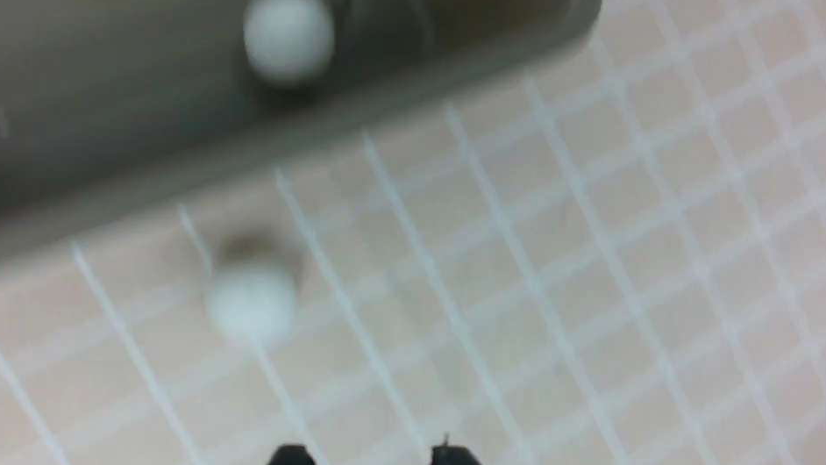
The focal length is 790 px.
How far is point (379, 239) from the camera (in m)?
0.381
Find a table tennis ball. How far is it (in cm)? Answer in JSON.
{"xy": [290, 22], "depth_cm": 33.4}
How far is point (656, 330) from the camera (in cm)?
42.7
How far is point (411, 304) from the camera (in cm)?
38.5
